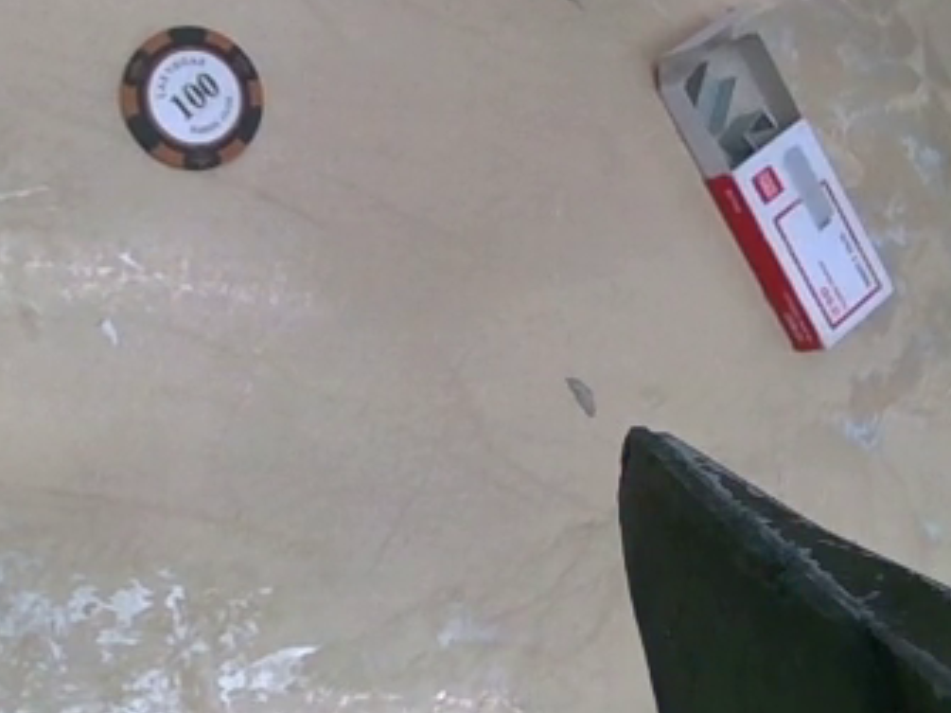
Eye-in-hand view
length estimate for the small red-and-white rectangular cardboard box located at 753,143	10.8 cm
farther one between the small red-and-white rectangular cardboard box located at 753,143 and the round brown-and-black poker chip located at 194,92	the small red-and-white rectangular cardboard box
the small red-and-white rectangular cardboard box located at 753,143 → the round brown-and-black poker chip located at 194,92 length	18.3 cm
